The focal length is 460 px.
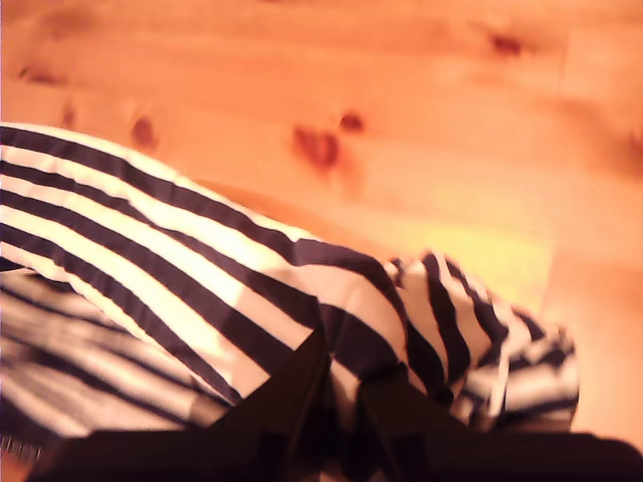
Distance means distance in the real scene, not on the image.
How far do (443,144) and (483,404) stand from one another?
14.9cm

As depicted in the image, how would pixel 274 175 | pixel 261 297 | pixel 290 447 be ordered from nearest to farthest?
pixel 290 447 < pixel 261 297 < pixel 274 175

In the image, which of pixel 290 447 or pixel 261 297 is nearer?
pixel 290 447

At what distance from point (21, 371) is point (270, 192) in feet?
0.599

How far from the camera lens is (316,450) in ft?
0.338

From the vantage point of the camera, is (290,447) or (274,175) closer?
(290,447)

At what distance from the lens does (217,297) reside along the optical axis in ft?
0.763

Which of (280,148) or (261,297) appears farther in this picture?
(280,148)

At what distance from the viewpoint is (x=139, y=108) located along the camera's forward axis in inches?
13.22

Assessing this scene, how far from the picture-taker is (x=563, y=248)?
0.247m

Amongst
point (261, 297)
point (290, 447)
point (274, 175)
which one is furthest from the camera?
point (274, 175)

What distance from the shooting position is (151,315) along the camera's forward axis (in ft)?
0.799

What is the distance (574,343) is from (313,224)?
6.14 inches

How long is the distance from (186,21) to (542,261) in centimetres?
30.1

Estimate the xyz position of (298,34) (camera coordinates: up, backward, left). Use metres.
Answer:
(0.145, -0.321, 0.020)

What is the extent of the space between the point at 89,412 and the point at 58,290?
7.9 cm

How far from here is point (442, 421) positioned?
8.1 cm

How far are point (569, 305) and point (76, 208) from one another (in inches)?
11.53

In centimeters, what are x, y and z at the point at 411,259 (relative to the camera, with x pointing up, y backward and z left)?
(-1.1, -26.2, -4.8)

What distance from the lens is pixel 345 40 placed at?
31.1 cm

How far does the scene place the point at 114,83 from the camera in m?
0.347

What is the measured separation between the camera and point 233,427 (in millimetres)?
77

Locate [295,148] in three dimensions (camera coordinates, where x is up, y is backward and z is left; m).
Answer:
(0.061, -0.299, 0.021)
